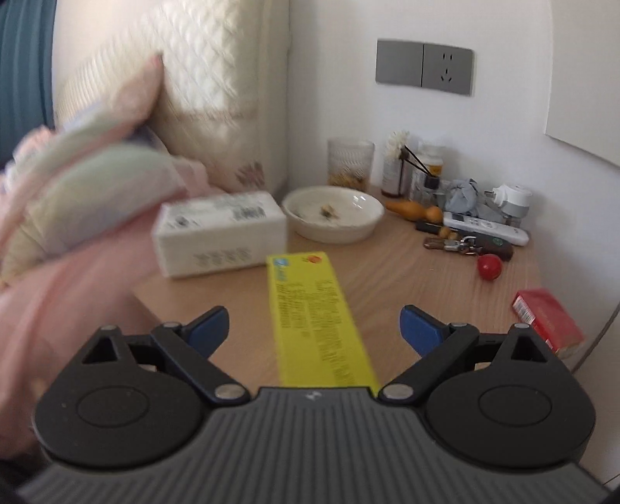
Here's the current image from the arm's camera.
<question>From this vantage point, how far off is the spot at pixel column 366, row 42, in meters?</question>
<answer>Maybe 0.429 m.</answer>
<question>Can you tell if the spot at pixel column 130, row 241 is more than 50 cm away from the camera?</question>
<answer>No</answer>
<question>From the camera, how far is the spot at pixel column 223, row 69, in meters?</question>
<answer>The spot at pixel column 223, row 69 sits about 0.450 m away.</answer>
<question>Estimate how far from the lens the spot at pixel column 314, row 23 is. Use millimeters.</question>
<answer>About 454 mm from the camera.</answer>
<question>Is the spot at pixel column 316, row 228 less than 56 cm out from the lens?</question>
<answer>Yes</answer>
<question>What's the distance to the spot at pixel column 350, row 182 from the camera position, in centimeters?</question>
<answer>Its depth is about 45.0 cm.</answer>
